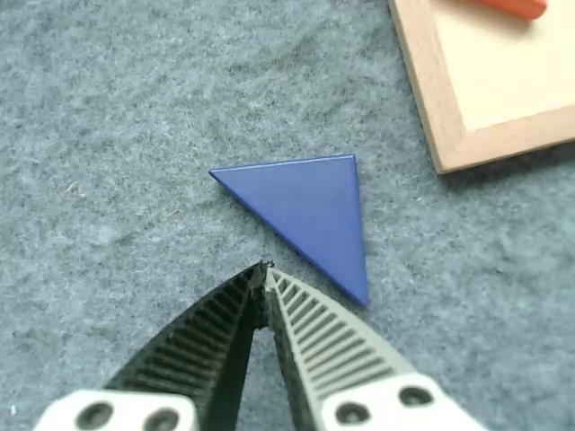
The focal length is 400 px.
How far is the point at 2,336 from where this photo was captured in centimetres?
14.9

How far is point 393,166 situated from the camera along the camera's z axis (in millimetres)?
129

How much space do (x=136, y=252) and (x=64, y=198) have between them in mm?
34

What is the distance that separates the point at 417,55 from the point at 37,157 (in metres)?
0.14

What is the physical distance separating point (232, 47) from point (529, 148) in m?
0.10

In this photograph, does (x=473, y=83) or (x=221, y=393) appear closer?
(x=221, y=393)

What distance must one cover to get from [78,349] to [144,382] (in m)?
0.08

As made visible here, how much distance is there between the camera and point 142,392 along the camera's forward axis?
7.6 centimetres

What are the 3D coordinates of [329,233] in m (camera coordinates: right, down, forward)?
(0.012, 0.005, 0.121)

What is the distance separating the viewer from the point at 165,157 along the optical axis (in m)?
0.14

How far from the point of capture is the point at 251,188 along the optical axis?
0.13 metres

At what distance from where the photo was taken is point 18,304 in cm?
14.8

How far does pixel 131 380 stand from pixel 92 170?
90 millimetres

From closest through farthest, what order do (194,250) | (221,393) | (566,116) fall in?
(221,393) → (566,116) → (194,250)

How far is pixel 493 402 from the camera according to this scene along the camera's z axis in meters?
0.12

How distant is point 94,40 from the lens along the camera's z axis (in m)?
0.15

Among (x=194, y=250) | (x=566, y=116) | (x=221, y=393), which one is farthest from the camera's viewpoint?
(x=194, y=250)

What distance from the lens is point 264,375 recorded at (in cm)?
13.2

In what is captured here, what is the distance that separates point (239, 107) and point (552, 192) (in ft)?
0.33

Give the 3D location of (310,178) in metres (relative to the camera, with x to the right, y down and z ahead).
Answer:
(0.007, -0.012, 0.123)

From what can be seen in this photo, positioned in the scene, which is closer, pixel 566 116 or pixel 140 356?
pixel 140 356

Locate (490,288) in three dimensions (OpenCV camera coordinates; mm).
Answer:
(60, 21, 121)

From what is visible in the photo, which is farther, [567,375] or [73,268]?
[73,268]
